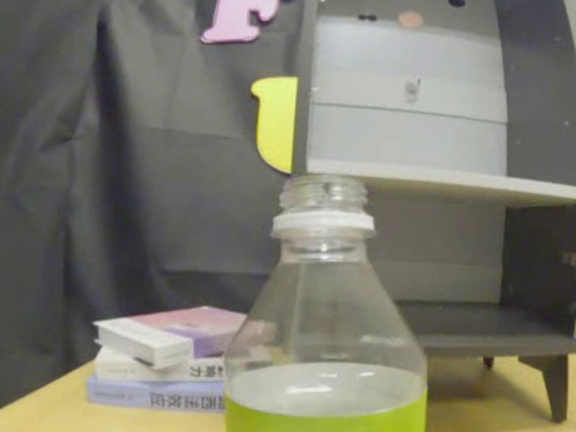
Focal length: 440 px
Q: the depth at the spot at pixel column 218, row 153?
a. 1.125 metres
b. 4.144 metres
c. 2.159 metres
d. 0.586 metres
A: a
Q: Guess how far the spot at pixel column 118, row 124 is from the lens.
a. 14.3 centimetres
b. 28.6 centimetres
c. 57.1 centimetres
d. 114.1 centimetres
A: d
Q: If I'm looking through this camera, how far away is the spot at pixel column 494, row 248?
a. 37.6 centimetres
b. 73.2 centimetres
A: b
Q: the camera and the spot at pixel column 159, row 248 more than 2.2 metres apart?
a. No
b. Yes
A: a
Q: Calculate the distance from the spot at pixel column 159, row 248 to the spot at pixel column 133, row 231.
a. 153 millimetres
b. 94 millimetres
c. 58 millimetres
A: b
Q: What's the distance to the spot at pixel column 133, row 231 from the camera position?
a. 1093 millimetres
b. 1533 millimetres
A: a
